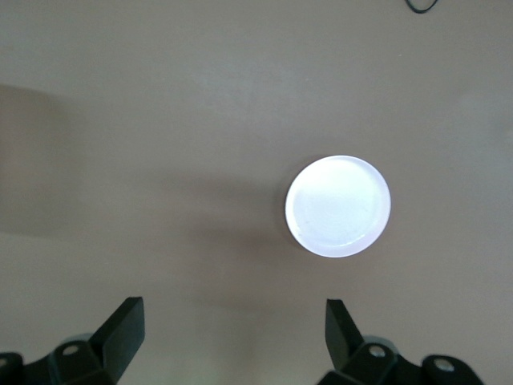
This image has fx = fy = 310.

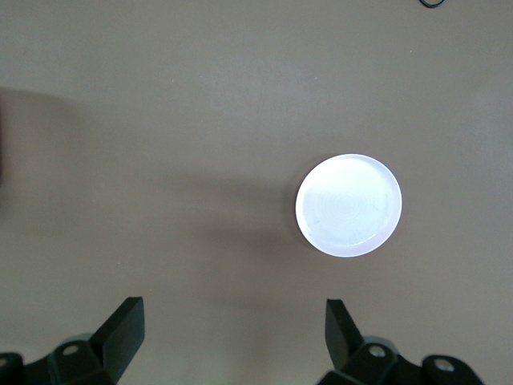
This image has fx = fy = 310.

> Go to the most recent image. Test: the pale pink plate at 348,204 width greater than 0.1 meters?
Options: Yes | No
Yes
